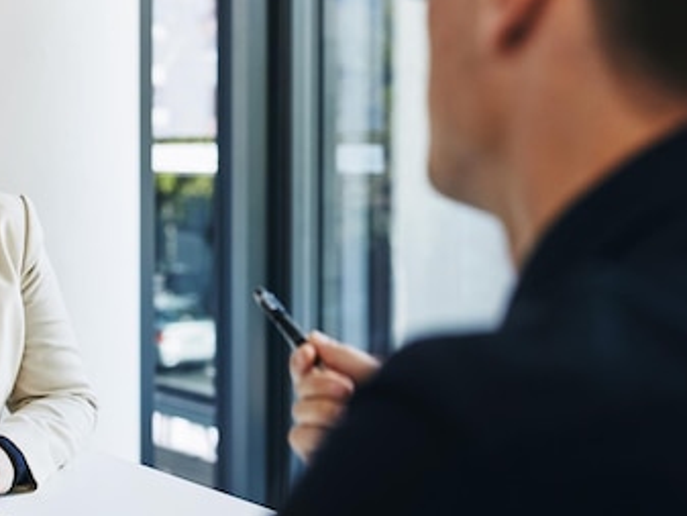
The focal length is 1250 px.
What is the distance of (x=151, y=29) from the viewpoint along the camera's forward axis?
2.90 m

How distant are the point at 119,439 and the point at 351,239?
73cm

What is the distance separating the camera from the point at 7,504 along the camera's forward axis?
177 centimetres

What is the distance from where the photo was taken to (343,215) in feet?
10.0

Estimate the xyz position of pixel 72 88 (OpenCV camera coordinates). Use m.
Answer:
(-0.60, -0.38, 2.73)

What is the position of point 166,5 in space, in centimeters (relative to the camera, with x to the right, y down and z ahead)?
(-45, -64, 313)

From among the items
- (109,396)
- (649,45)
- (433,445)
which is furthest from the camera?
(109,396)

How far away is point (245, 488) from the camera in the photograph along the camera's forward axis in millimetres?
3141

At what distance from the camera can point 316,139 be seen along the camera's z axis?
3.08 m

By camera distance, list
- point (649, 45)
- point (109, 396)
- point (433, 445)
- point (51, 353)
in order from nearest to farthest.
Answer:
point (433, 445), point (649, 45), point (51, 353), point (109, 396)

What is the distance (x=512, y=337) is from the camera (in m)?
0.57

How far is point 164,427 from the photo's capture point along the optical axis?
3168mm

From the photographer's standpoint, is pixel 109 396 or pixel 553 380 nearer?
pixel 553 380

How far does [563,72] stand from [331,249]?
241 cm

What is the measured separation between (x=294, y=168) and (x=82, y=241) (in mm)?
569

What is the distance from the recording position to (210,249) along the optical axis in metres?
3.12

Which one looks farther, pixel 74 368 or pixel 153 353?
pixel 153 353

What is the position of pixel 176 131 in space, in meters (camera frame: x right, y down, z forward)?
(-0.42, -0.32, 3.12)

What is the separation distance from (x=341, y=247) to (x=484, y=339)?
98.4 inches

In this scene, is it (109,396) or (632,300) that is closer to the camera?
(632,300)

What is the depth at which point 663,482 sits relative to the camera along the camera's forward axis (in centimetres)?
56

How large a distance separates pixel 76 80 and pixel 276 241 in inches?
26.3

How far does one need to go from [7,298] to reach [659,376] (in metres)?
1.66
